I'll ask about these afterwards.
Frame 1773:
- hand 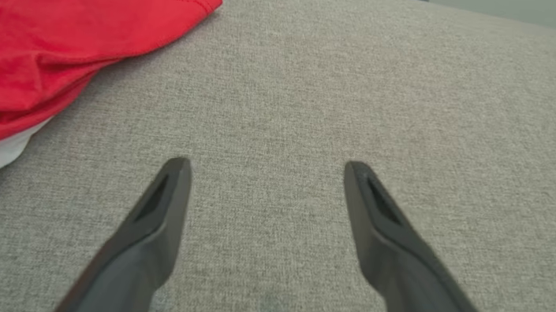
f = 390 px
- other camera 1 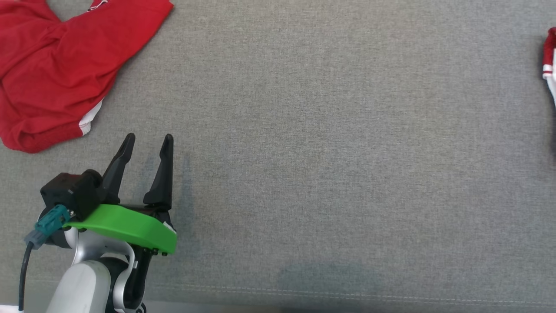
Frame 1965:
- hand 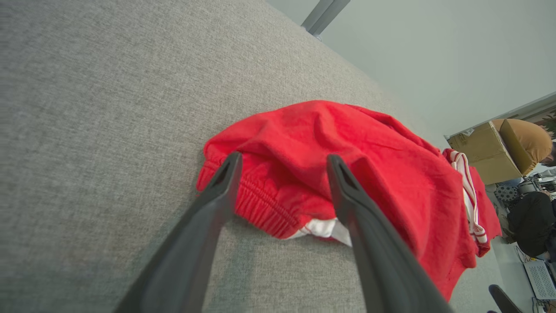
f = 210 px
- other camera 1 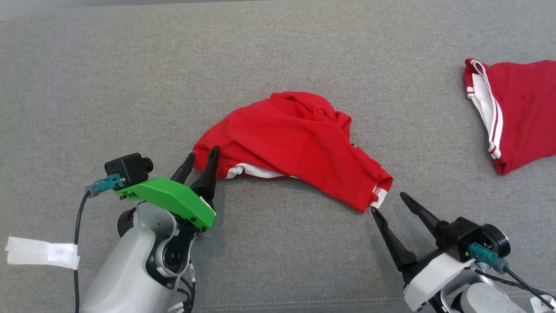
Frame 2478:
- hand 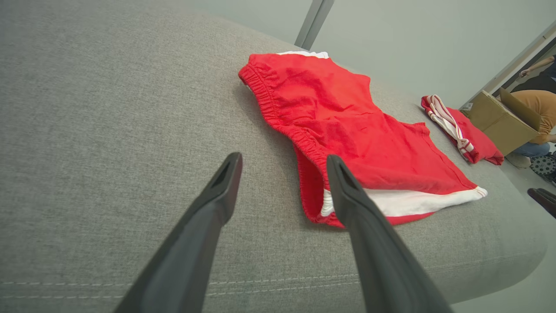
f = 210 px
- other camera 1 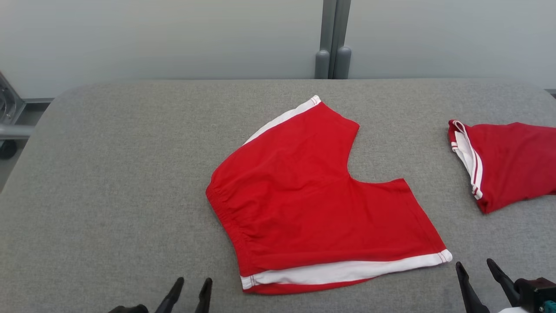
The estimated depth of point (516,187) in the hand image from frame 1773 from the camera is 224 mm.
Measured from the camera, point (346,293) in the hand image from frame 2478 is 186 mm away.
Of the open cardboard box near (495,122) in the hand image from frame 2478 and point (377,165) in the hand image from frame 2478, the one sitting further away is the open cardboard box near (495,122) in the hand image from frame 2478.
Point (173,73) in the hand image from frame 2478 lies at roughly 219 mm from the camera.
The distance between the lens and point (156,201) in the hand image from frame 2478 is 145 mm.
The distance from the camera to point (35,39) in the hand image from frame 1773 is 172 mm.
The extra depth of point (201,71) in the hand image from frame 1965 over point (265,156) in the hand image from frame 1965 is 25 mm.
